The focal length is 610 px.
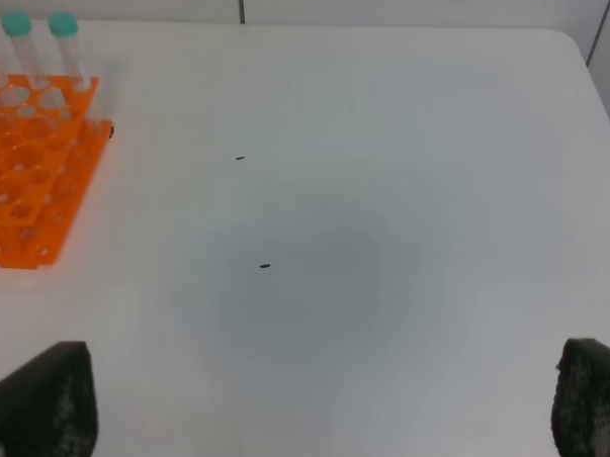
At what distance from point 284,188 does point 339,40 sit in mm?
228

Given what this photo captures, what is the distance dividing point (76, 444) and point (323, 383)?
31.4 cm

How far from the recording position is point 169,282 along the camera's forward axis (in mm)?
456

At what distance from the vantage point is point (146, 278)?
1.503 ft

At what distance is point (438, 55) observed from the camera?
2.136 feet

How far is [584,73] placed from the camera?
63.4 cm

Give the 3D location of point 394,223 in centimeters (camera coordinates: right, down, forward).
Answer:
(7.2, -0.4, 49.7)

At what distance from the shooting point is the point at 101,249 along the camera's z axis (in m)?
0.476

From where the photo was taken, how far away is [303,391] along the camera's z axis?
0.402 m

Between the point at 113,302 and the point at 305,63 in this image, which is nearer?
the point at 113,302

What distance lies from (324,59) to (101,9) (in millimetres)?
254

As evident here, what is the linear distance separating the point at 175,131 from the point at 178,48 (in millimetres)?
134

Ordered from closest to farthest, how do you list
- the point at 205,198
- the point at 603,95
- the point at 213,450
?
the point at 213,450, the point at 205,198, the point at 603,95

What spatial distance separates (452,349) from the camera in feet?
1.392

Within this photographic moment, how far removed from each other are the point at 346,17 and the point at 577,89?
0.251 meters

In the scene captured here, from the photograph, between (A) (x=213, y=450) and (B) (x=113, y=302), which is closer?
(A) (x=213, y=450)

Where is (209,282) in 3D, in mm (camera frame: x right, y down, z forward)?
(-70, 40, 457)

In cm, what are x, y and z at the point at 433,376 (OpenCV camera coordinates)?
(8.5, 9.8, 41.1)

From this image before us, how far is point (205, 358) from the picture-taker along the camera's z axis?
41.7 cm

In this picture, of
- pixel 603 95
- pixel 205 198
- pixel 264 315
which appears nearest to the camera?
pixel 264 315

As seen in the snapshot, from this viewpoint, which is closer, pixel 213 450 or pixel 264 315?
pixel 213 450

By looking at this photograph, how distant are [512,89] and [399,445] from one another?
0.387 meters

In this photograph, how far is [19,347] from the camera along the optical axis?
0.420m
